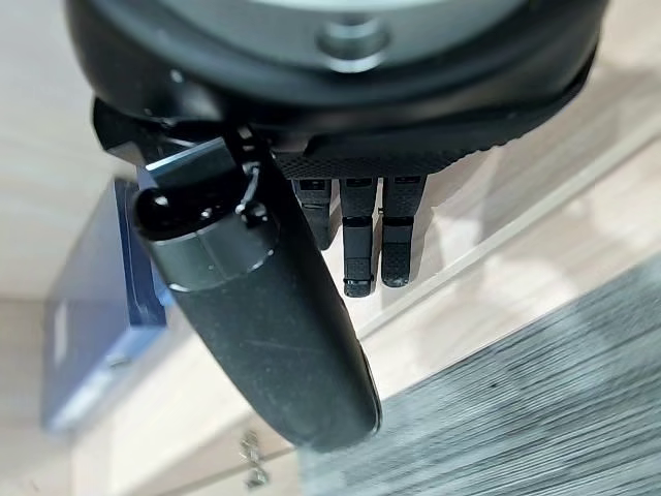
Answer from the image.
> Let me know the depth of the surface at column 489, row 242. Report lengths in inches. Answer in a sentence.
From the lens, the surface at column 489, row 242 is about 5.3 in away.
> closest to cam between the surface at column 639, row 17 and the surface at column 89, row 120? Answer in a sentence.
Of the surface at column 639, row 17 and the surface at column 89, row 120, the one in front from the camera's view is the surface at column 639, row 17.
> Tell me which of the surface at column 57, row 345 and the surface at column 289, row 346 is more distant from the lens. Answer in a sentence.
Of the surface at column 57, row 345 and the surface at column 289, row 346, the one sitting further away is the surface at column 57, row 345.
> Measure how far the surface at column 515, row 254 and the surface at column 639, row 17 are from each other. Report lengths in inches. Answer in a sentence.
Between the surface at column 515, row 254 and the surface at column 639, row 17, the distance is 3.7 in.
> Tell me how far into the scene the surface at column 515, row 254 sits, measured from the camera. Report lengths in inches. Answer in a sentence.
The estimated depth of the surface at column 515, row 254 from the camera is 5.5 in.
